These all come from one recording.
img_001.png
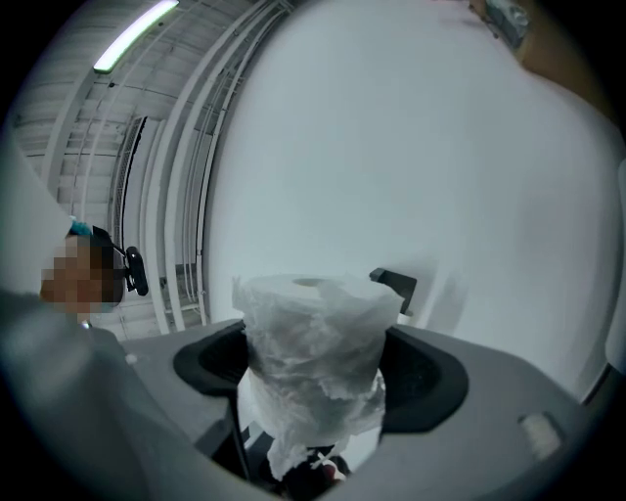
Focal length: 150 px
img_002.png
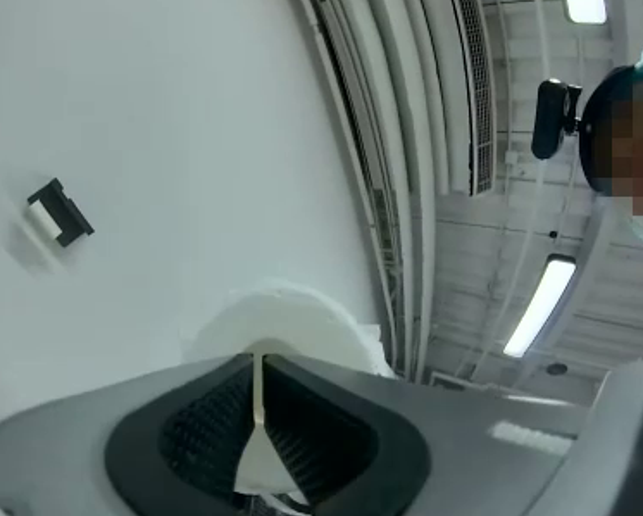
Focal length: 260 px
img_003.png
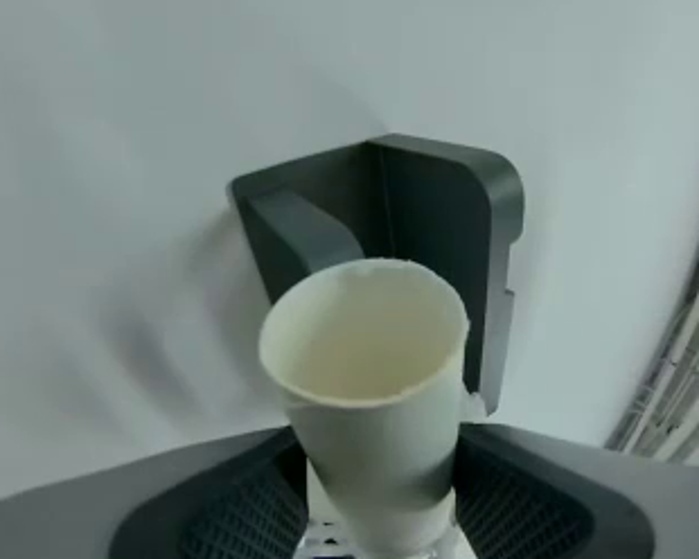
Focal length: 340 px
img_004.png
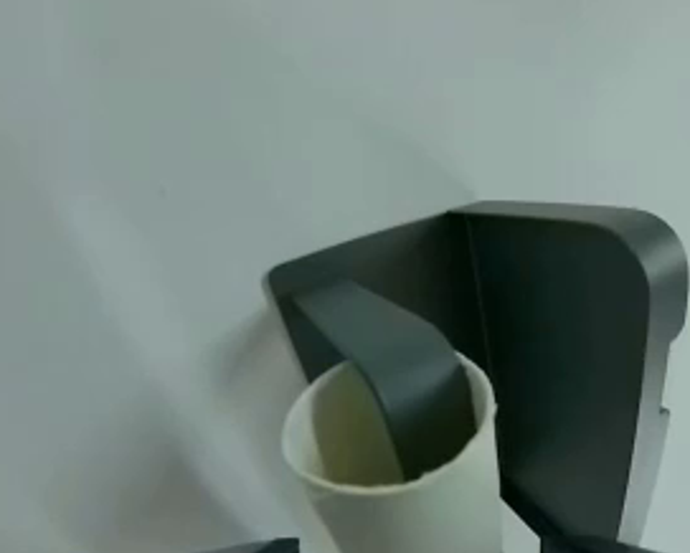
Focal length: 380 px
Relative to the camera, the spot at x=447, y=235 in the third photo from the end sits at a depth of 233.1 centimeters.
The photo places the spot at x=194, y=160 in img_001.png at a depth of 107.1 centimeters.
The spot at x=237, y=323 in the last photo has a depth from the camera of 15.2 centimeters.
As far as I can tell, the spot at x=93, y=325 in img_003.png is 16.6 centimeters from the camera.
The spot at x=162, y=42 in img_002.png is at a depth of 63.1 centimeters.
